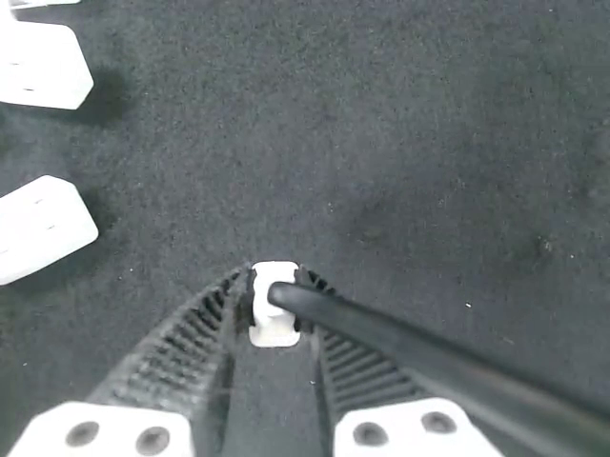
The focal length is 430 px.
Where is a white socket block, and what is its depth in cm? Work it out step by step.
Location: (48, 223)
Edge pixels: (15, 191), (51, 262)
Size in pixels = √((51 - 15)² + (262 - 191)²) = 80 px
Real size ≈ 3.3 cm
Distance from the camera = focal length · real size / size in pixels = 430 · 3.3 / 80 = 17.7 cm
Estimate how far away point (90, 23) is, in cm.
20.2
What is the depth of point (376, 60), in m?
0.21
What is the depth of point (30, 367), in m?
0.19
